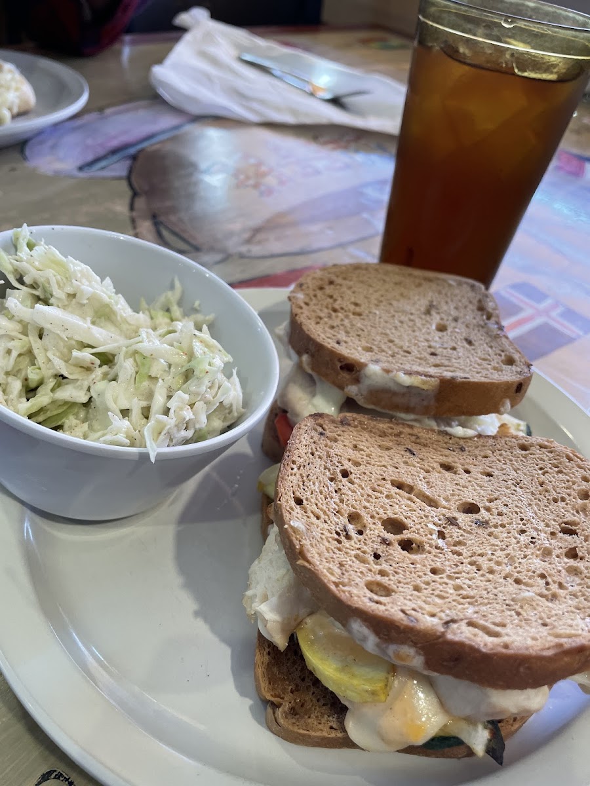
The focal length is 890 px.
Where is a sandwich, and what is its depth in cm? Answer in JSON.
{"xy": [396, 353], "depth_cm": 37.8}
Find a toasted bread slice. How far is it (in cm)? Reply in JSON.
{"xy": [320, 706], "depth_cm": 28.7}
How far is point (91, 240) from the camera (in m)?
0.347
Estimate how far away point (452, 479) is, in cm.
34.0
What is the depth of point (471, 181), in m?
0.421
